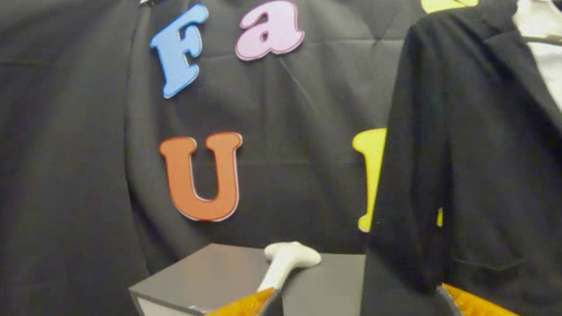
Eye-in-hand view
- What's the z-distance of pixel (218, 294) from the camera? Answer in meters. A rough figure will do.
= 0.43
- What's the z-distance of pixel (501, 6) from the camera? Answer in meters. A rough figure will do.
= 0.27
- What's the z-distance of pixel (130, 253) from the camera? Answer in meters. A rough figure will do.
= 0.87
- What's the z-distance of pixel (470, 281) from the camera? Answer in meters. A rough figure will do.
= 0.24
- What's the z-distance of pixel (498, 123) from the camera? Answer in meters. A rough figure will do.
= 0.26
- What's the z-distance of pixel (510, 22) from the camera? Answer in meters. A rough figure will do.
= 0.26
